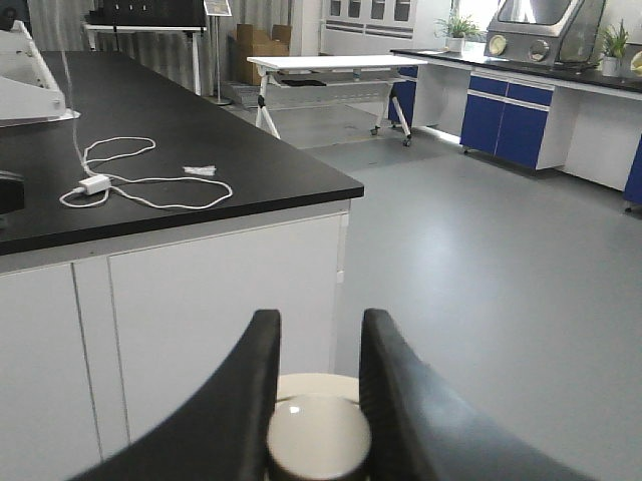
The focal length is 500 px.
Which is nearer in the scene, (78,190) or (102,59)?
(78,190)

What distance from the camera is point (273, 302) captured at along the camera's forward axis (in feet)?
3.69

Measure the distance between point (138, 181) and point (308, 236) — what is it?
0.38 meters

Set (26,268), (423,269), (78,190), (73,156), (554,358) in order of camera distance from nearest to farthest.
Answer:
(26,268)
(78,190)
(73,156)
(554,358)
(423,269)

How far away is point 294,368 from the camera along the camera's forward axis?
4.055ft

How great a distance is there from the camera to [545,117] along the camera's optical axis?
3570 mm

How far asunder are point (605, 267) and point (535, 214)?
69.1 centimetres

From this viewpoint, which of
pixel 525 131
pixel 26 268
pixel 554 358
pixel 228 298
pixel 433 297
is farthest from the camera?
pixel 525 131

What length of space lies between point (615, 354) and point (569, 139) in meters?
2.37

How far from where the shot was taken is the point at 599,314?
2.09 metres

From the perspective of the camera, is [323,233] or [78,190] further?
[323,233]

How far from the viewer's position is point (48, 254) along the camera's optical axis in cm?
85.0

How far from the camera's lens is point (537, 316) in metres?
2.06

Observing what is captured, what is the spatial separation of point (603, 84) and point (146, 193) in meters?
3.14

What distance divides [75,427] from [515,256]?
7.205 ft

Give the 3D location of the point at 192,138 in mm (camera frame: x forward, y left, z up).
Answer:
(1414, 354, 242)

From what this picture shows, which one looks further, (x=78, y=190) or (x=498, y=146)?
(x=498, y=146)

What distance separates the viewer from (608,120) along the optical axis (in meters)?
3.52

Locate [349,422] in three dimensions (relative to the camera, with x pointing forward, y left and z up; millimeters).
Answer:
(92, -6, -37)

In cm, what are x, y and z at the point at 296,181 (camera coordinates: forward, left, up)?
(113.1, 4.8, 9.7)

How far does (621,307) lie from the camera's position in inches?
84.40

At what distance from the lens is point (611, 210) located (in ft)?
10.57

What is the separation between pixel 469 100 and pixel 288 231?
11.461ft
